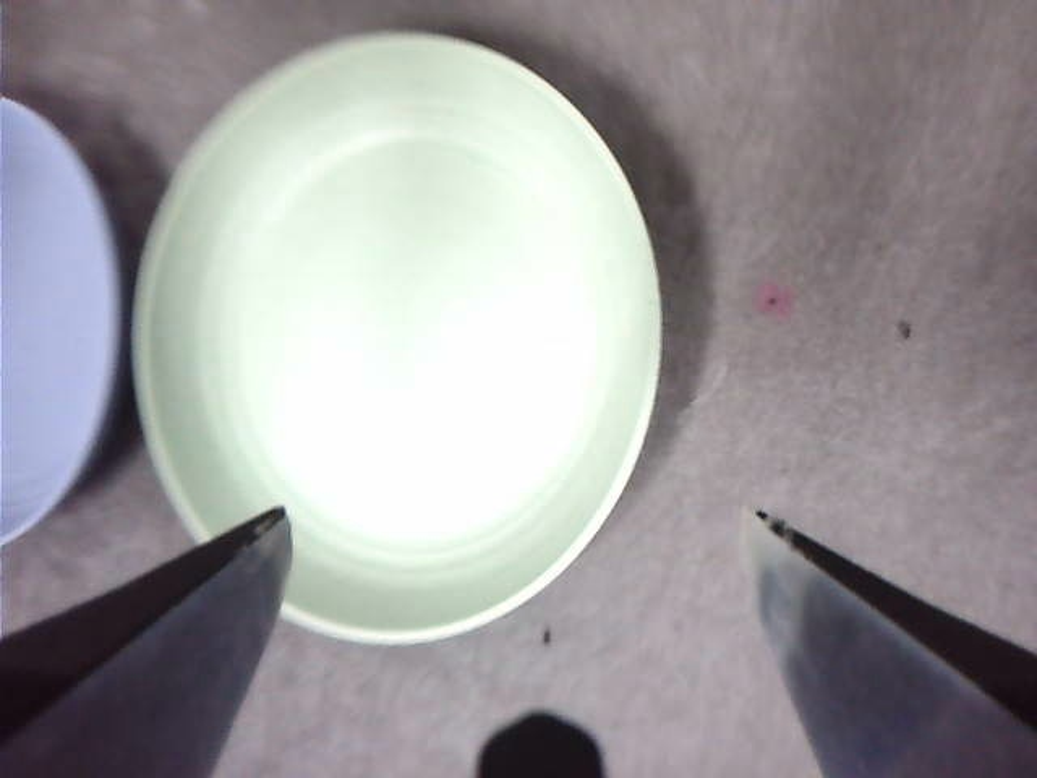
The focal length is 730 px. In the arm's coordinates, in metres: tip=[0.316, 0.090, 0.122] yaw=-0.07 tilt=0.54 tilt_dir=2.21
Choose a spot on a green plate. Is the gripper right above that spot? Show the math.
Green plate: pixel (397, 320)
Going straight down, the gripper lands at: (653, 477)
Error right in the image ≈ -0.095 m
Error up in the image ≈ 0.054 m
Image right, in the arm's axes = (cos(yaw), sin(yaw)) = (cos(-0.07), sin(-0.07)) = (0.998, -0.070)
Image up, in the arm's axes = (-sin(yaw), cos(yaw)) = (0.070, 0.998)
Move = error right * image right + error up * image up = -0.095 * (0.998, -0.070) + 0.054 * (0.070, 0.998) = (-0.091, 0.061) m
New position = tip + move = (0.316, 0.090) + (-0.091, 0.061) = (0.225, 0.151) m
Distance to move = sqrt((-0.091)^2 + 0.061^2) = 0.110 m
Lined up (within 0.02 m)? 0.110 >= 0.02, so no
